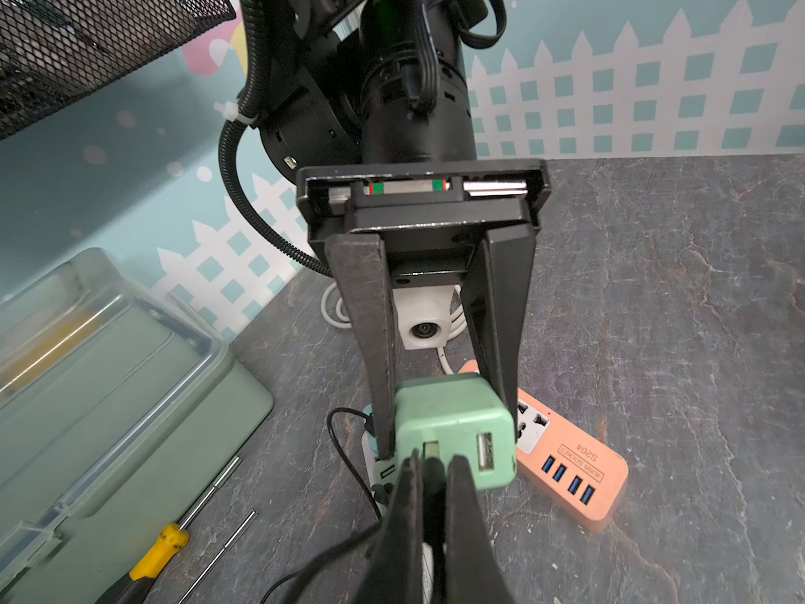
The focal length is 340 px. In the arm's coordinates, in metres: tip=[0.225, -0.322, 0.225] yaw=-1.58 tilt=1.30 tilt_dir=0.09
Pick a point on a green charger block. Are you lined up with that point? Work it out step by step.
Green charger block: at (461, 444)
Going straight down, the gripper lands at: (543, 596)
Gap right in the image ~ 0.005 m (measured parallel to the ground, though from here the point appears left of the landing spot)
Gap up in the image ~ 0.016 m
Image right, in the arm's axes = (cos(yaw), sin(yaw)) = (cos(-1.58), sin(-1.58)) = (-0.009, -1.000)
Image up, in the arm's axes = (-sin(yaw), cos(yaw)) = (1.000, -0.009)
Move = gap right * image right + gap up * image up = 0.005 * (-0.009, -1.000) + 0.016 * (1.000, -0.009) = (0.016, -0.005) m
Target = tip + move = (0.225, -0.322) + (0.016, -0.005) = (0.241, -0.327) m
Distance to move = sqrt(0.016**2 + (-0.005)**2) = 0.017 m
Lined up (within 0.02 m)? 0.017 < 0.02, so yes
